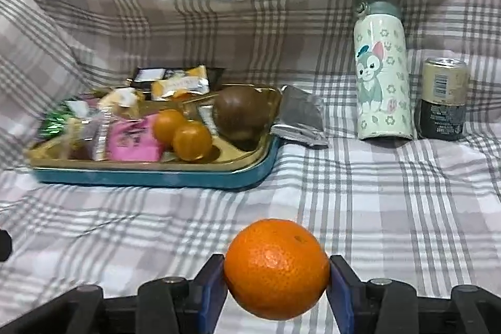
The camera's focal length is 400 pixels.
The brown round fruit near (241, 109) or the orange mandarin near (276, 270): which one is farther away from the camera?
the brown round fruit
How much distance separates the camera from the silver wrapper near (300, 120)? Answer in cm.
44.3 centimeters
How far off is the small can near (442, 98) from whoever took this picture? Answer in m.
0.417 meters
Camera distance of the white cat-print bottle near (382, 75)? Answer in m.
0.423 meters
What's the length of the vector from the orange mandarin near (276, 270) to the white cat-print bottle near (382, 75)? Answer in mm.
350 millimeters
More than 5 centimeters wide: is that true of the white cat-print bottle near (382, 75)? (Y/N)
Y
